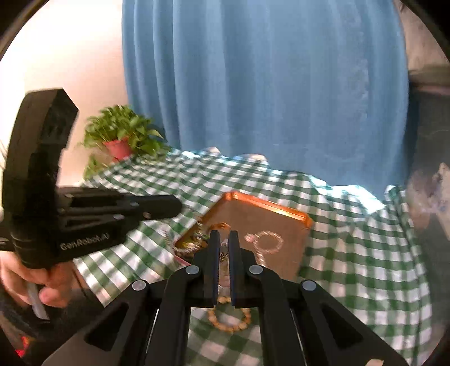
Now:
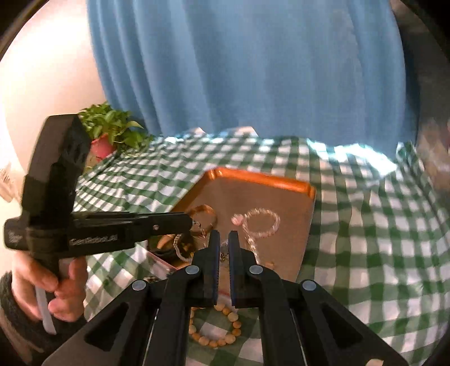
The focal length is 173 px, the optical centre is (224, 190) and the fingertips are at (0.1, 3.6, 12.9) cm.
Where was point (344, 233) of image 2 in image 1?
[329, 257]
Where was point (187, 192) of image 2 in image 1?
[209, 210]
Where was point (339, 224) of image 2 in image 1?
[327, 250]
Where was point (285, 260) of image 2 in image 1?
[284, 272]
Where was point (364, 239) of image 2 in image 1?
[344, 263]
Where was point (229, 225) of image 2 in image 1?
[243, 241]
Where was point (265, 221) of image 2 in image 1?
[271, 241]
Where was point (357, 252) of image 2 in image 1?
[338, 272]
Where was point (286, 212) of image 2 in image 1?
[287, 236]
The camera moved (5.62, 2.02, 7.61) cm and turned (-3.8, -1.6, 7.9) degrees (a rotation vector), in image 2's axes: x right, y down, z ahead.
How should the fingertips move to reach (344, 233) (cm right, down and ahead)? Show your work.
Match in image 1: (329, 257)
Lens distortion: too large to triangulate
Depth by eye: about 22.3 cm
Right of the camera: about 19.2 cm
Down from the camera: about 6.9 cm
From the fingertips = (right, down, depth) - fingertips = (19.2, 6.9, 22.3) - (0.1, 3.6, 12.9) = (19.1, 3.3, 9.4) cm
Between the fingers? no
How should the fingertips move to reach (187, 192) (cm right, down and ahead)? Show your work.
Match in image 1: (209, 210)
Lens distortion: small
Without the rotation = (209, 210) rotated by (3.8, 1.6, -7.9) degrees = (216, 200)
Disparity in x = 216 - 187 = 29 px
Pixels from centre = 216 - 224 = -8 px
Depth = (focal length * move right - pixels from centre * move ahead) / disparity = (173 * 5.62 - (-8) * 7.61) / 29 = (972.26 - (-60.88)) / 29 = 1033.14 / 29 = 35.6 cm
Right of the camera = (x - centre x) * depth / focal length = (187 - 224) * 35.6 / 173 = -7.6 cm
Down from the camera = (y - centre y) * depth / focal length = (192 - 190) * 35.6 / 173 = 0.4 cm
From the fingertips = (right, down, depth) - fingertips = (-7.6, 0.4, 35.6) - (0.1, 3.6, 12.9) = (-7.7, -3.2, 22.7) cm
Between the fingers? no
